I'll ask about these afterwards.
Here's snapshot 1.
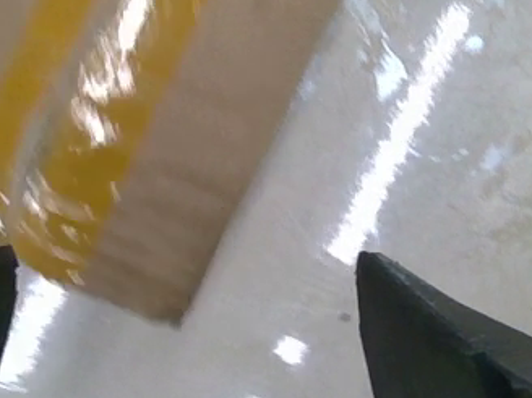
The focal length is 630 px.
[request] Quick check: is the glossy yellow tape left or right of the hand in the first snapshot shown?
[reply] left
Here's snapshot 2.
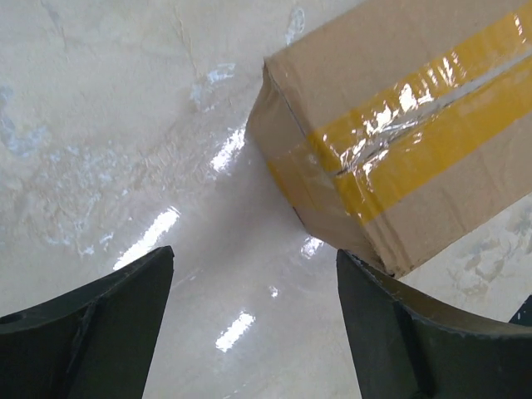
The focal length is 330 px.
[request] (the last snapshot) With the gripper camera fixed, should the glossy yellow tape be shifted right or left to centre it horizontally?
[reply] left
